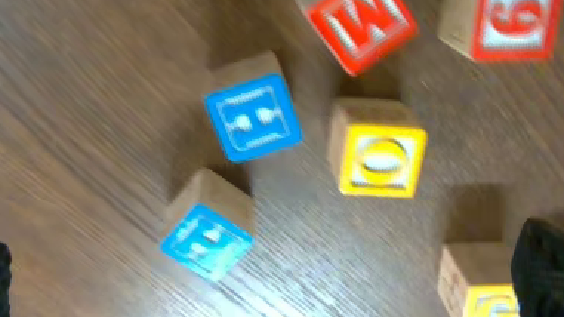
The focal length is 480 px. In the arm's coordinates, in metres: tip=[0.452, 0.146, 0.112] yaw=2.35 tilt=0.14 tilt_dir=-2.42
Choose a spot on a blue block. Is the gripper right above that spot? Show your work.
Blue block: pixel (250, 108)
Where the gripper would land: (242, 104)
Error right in the picture ~ 0.003 m
Error up in the picture ~ -0.001 m
Picture right, in the arm's axes = (cos(yaw), sin(yaw)) = (cos(2.35), sin(2.35)) = (-0.703, 0.711)
Picture up, in the arm's axes = (-sin(yaw), cos(yaw)) = (-0.711, -0.703)
Move = error right * picture right + error up * picture up = 0.003 * (-0.703, 0.711) + (-0.001) * (-0.711, -0.703) = (-0.001, 0.003) m
New position = tip + move = (0.452, 0.146) + (-0.001, 0.003) = (0.451, 0.149) m
Distance to move = sqrt((-0.001)**2 + 0.003**2) = 0.003 m
Lined up (within 0.02 m)? 0.003 < 0.02, so yes
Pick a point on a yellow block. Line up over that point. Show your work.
Yellow block: pixel (382, 162)
Where the gripper would land: (242, 104)
Error right in the picture ~ 0.055 m
Error up in the picture ~ -0.024 m
Picture right, in the arm's axes = (cos(yaw), sin(yaw)) = (cos(2.35), sin(2.35)) = (-0.703, 0.711)
Picture up, in the arm's axes = (-sin(yaw), cos(yaw)) = (-0.711, -0.703)
Move = error right * picture right + error up * picture up = 0.055 * (-0.703, 0.711) + (-0.024) * (-0.711, -0.703) = (-0.022, 0.056) m
New position = tip + move = (0.452, 0.146) + (-0.022, 0.056) = (0.430, 0.202) m
Distance to move = sqrt((-0.022)**2 + 0.056**2) = 0.060 m
Lined up to begin with (within 0.02 m)? 0.060 >= 0.02, so no
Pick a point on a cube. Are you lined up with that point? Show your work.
Cube: pixel (501, 14)
Where the gripper would land: (242, 104)
Error right in the picture ~ 0.091 m
Error up in the picture ~ 0.035 m
Picture right, in the arm's axes = (cos(yaw), sin(yaw)) = (cos(2.35), sin(2.35)) = (-0.703, 0.711)
Picture up, in the arm's axes = (-sin(yaw), cos(yaw)) = (-0.711, -0.703)
Move = error right * picture right + error up * picture up = 0.091 * (-0.703, 0.711) + 0.035 * (-0.711, -0.703) = (-0.089, 0.040) m
New position = tip + move = (0.452, 0.146) + (-0.089, 0.040) = (0.363, 0.186) m
Distance to move = sqrt((-0.089)**2 + 0.040**2) = 0.098 m
Lined up (within 0.02 m)? 0.098 >= 0.02, so no
